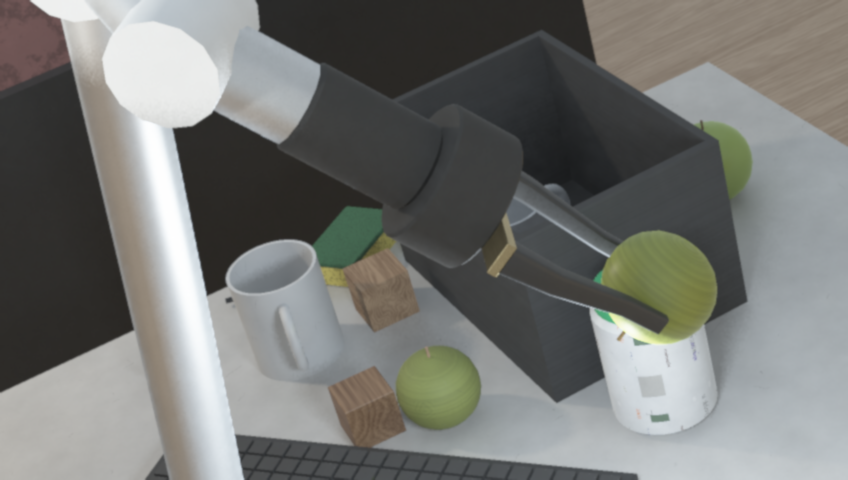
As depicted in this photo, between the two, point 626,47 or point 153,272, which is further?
point 626,47

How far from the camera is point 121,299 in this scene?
2148 mm

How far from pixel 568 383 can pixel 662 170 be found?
20.1cm

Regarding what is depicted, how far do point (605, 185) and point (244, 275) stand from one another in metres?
0.36

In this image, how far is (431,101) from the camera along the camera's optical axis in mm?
1722

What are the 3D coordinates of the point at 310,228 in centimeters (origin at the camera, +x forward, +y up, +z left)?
(221.8, 1.4, 13.9)

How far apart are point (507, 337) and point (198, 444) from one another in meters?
0.47

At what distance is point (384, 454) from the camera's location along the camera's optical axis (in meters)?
1.52

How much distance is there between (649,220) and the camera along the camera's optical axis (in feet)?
4.97

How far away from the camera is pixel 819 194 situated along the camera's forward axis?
1.71m

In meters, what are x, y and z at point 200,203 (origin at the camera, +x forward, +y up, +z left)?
(2.139, 0.043, 0.264)

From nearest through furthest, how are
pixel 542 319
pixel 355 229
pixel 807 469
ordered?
1. pixel 807 469
2. pixel 542 319
3. pixel 355 229

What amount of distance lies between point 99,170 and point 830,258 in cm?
78.5

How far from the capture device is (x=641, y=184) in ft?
4.91

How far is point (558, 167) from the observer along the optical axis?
1821 mm

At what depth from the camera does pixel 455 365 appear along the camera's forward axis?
1.53 meters

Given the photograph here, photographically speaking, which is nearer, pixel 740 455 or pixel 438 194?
pixel 438 194
